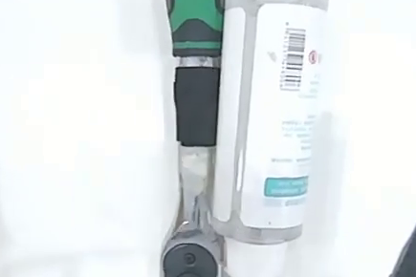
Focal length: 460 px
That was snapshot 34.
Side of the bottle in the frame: right.
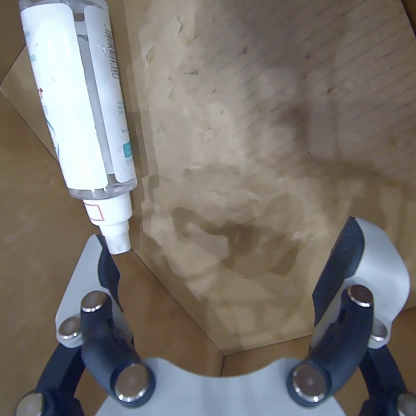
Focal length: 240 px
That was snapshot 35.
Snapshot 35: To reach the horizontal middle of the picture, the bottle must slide right.
